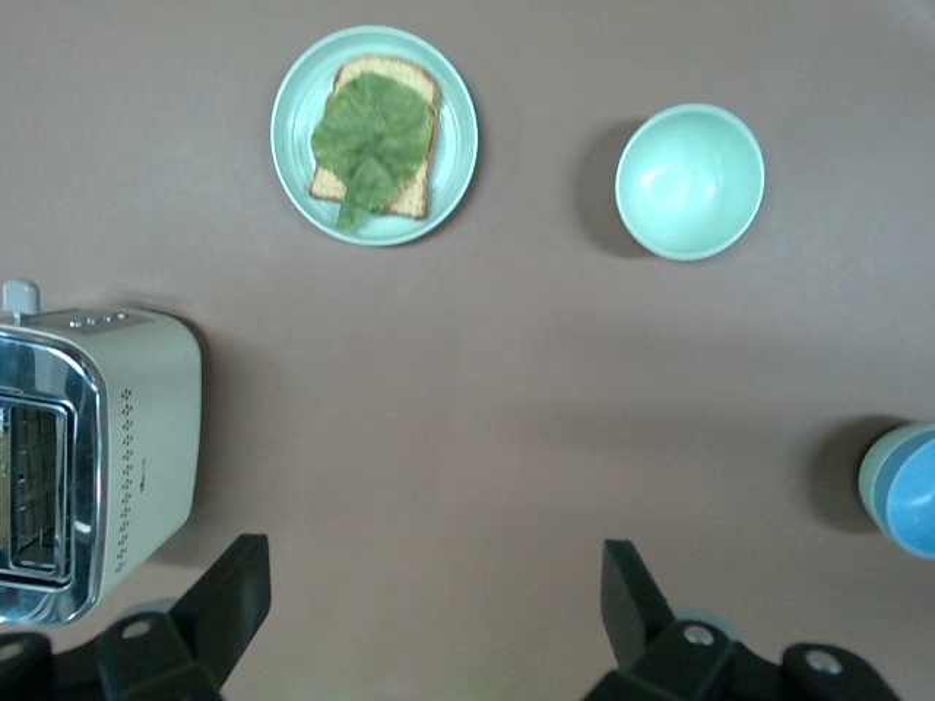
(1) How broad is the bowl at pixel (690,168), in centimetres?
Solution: 13.4 centimetres
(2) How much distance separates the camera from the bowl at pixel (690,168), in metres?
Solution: 0.550 metres
